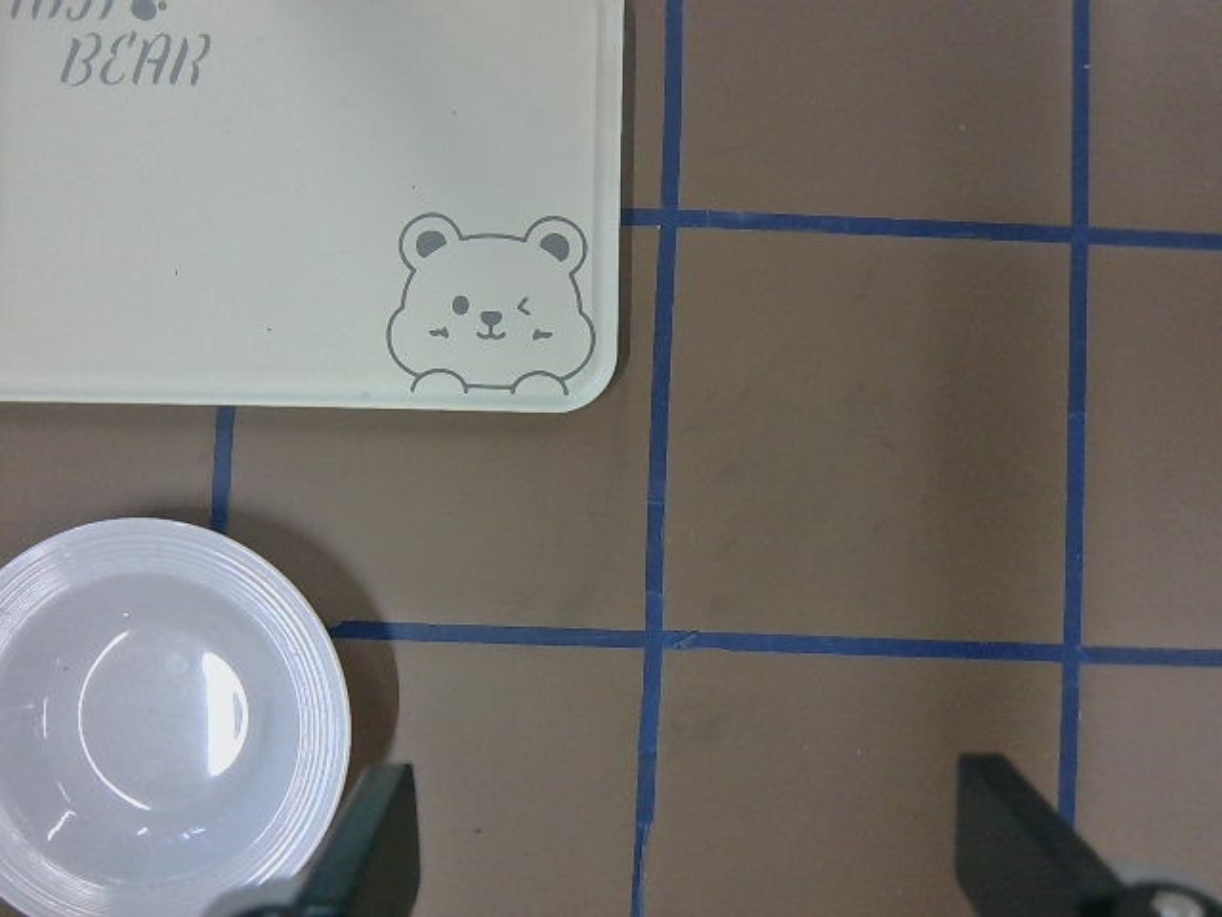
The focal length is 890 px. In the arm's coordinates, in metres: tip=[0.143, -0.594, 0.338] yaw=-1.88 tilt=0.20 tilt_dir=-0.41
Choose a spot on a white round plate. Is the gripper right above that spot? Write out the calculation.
White round plate: pixel (176, 725)
Spot straight below the gripper: (628, 615)
Error right in the picture ≈ -0.251 m
Error up in the picture ≈ -0.054 m
Picture right, in the arm's axes = (cos(yaw), sin(yaw)) = (cos(-1.88), sin(-1.88)) = (-0.304, -0.953)
Picture up, in the arm's axes = (-sin(yaw), cos(yaw)) = (0.953, -0.304)
Move = error right · picture right + error up · picture up = -0.251 · (-0.304, -0.953) + (-0.054) · (0.953, -0.304) = (0.025, 0.256) m
Target = tip + move = (0.143, -0.594) + (0.025, 0.256) = (0.168, -0.338) m
Distance to move = √(0.025² + 0.256²) = 0.257 m
Lined up (within 0.02 m)? 0.257 ≥ 0.02, so no
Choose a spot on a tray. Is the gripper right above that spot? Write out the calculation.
Tray: pixel (273, 201)
Spot straight below the gripper: (628, 615)
Error right in the picture ≈ -0.196 m
Error up in the picture ≈ 0.238 m
Picture right, in the arm's axes = (cos(yaw), sin(yaw)) = (cos(-1.88), sin(-1.88)) = (-0.304, -0.953)
Picture up, in the arm's axes = (-sin(yaw), cos(yaw)) = (0.953, -0.304)
Move = error right · picture right + error up · picture up = -0.196 · (-0.304, -0.953) + 0.238 · (0.953, -0.304) = (0.286, 0.114) m
Target = tip + move = (0.143, -0.594) + (0.286, 0.114) = (0.429, -0.480) m
Distance to move = √(0.286² + 0.114²) = 0.308 m
Lined up (within 0.02 m)? 0.308 ≥ 0.02, so no
